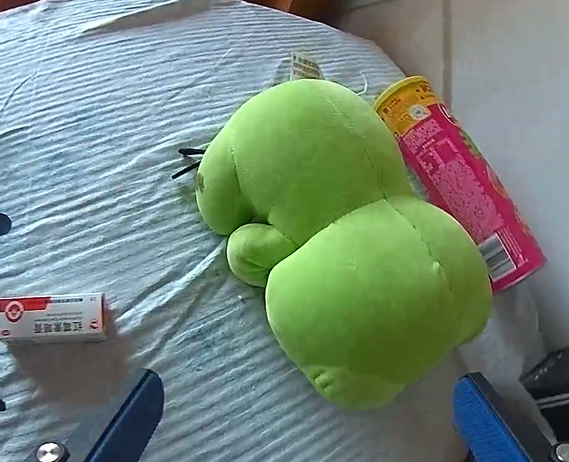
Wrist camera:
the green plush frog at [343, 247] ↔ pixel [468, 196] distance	17.0 centimeters.
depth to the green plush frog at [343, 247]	19.1 centimeters.
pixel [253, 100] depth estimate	23.7 centimeters.
